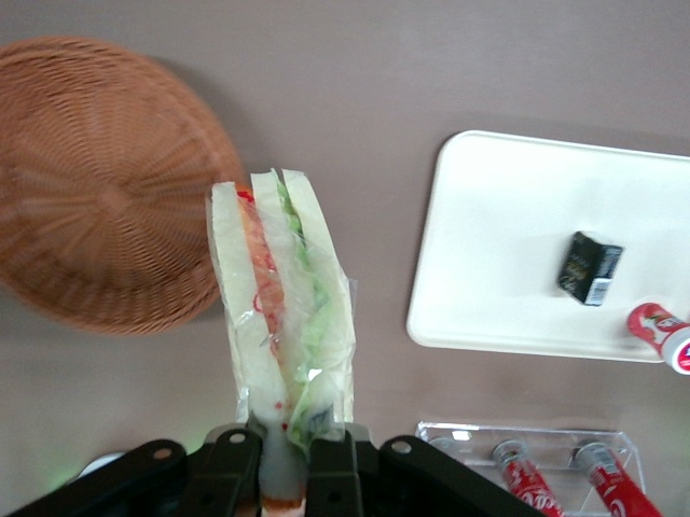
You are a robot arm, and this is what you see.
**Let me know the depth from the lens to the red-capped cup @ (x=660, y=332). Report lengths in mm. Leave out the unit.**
494

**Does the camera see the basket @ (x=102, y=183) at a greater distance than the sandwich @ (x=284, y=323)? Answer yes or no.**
yes

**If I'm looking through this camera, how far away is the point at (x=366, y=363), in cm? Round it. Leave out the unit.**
55

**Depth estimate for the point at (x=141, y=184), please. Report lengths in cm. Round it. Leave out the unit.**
44

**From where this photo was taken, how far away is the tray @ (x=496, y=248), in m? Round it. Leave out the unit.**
0.50

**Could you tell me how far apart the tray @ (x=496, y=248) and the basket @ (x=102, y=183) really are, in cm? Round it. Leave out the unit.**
44

